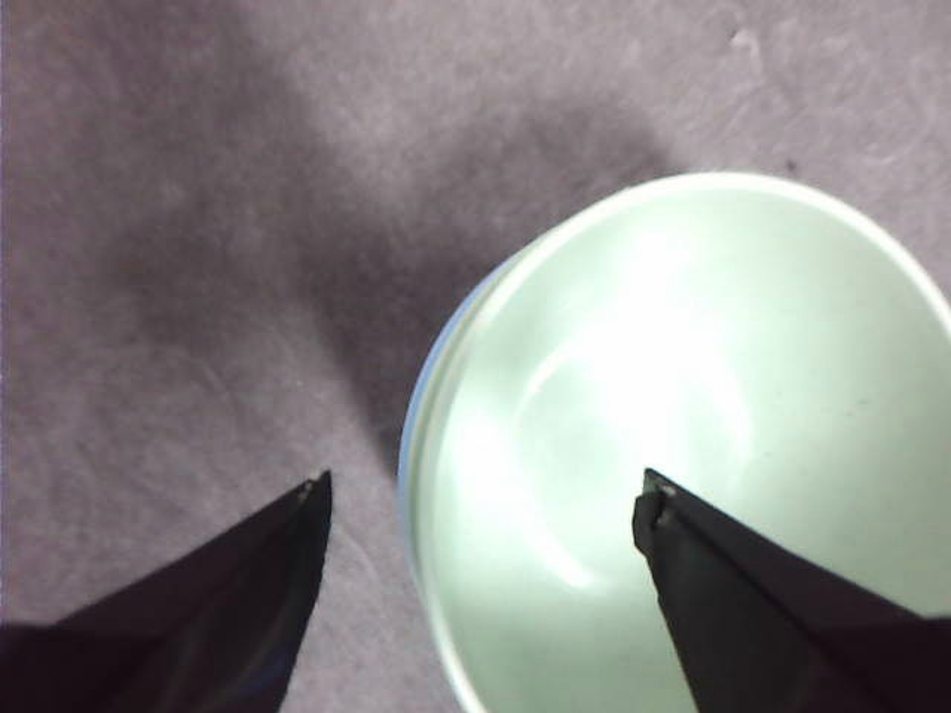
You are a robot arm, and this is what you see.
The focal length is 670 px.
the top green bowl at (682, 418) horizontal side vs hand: right
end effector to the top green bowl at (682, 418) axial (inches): 3.4
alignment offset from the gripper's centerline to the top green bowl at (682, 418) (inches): right: 2.5 and down: 1.0
